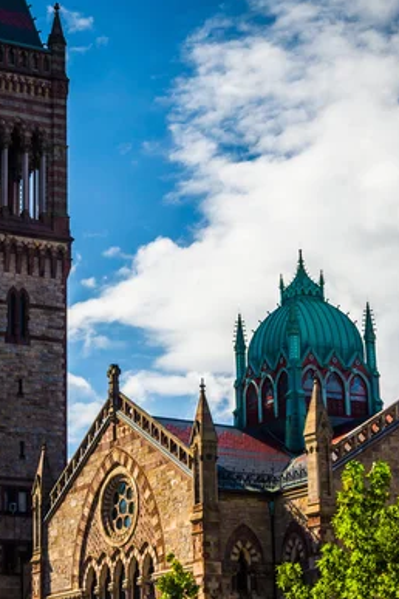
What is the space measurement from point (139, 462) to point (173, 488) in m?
3.54

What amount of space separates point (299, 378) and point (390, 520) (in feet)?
106

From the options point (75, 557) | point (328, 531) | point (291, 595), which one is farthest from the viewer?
point (75, 557)

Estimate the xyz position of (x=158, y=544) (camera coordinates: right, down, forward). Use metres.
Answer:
(-1.79, 10.62, 68.10)

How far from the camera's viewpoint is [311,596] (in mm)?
48231

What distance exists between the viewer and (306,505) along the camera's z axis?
211ft

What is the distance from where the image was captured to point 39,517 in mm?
78034

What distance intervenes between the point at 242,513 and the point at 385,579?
2029cm

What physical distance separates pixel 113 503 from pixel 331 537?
43.6ft

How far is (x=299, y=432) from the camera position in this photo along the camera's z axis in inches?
3053

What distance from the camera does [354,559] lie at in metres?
46.8

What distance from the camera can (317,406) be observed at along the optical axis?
6421cm

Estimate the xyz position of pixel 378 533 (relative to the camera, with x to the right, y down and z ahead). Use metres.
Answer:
(5.37, 7.01, 47.22)

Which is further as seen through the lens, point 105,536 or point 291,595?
point 105,536

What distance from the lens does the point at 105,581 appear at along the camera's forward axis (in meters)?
72.5

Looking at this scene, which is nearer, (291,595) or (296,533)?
(291,595)

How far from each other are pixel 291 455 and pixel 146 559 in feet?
32.1

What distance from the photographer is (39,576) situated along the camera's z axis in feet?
254

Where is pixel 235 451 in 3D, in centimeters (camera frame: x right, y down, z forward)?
(169, 707, 7298)

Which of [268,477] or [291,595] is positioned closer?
[291,595]

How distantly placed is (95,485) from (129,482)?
3.16 m

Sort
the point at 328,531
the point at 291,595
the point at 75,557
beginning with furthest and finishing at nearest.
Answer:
1. the point at 75,557
2. the point at 328,531
3. the point at 291,595

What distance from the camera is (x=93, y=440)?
245 feet
